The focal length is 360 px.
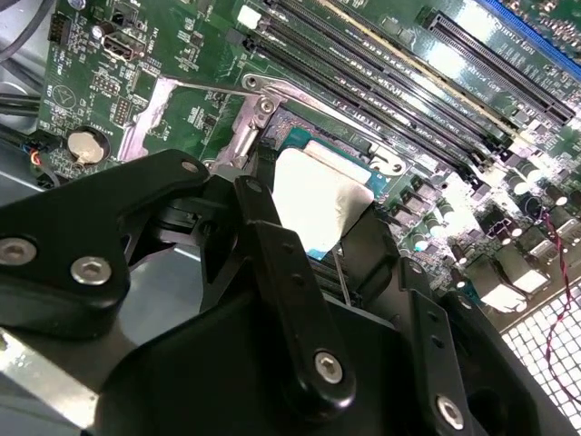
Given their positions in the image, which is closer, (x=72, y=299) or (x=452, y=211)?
(x=72, y=299)

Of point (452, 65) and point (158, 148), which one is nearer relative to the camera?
point (452, 65)

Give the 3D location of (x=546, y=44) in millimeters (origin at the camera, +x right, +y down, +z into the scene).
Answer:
(117, -78, 161)

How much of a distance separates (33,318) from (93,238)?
0.017 m

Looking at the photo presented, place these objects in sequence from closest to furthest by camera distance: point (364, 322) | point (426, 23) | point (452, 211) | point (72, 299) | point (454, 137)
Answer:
1. point (72, 299)
2. point (364, 322)
3. point (426, 23)
4. point (454, 137)
5. point (452, 211)

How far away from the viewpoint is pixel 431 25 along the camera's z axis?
0.516 feet

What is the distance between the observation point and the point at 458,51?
16.8 centimetres

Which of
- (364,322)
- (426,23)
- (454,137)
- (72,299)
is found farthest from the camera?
(454,137)

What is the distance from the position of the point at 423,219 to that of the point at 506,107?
77mm

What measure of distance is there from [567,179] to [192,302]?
0.232m

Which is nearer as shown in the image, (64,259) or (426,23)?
(64,259)

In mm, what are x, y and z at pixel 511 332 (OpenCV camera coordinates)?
(141, 74, 226)

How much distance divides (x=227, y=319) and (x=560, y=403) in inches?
8.13

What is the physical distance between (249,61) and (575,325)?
22.4 centimetres

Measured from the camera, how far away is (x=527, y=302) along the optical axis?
8.76 inches

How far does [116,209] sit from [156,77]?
0.134 m

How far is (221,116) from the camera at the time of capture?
0.195 metres

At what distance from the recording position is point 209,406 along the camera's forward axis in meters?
0.054

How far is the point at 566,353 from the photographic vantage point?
0.633ft

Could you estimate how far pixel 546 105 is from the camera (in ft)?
0.577

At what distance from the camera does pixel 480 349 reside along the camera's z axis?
0.097 meters

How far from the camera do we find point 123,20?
165 mm

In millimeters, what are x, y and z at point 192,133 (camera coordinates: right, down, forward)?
(-54, -47, 202)
